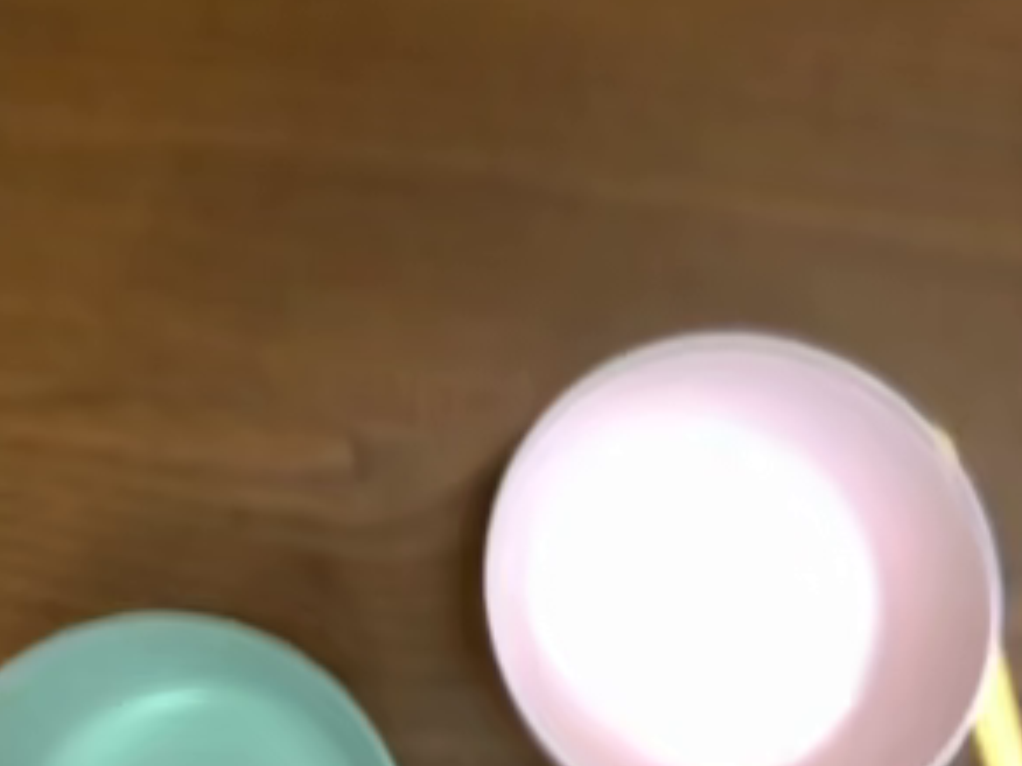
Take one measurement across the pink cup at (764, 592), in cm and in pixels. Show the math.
Real size ≈ 11.9 cm
Endpoints: (488, 592), (999, 592)
Size in the image = 999 − 488 = 511 px
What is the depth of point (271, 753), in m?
0.303
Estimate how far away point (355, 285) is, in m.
0.343
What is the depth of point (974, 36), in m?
0.362
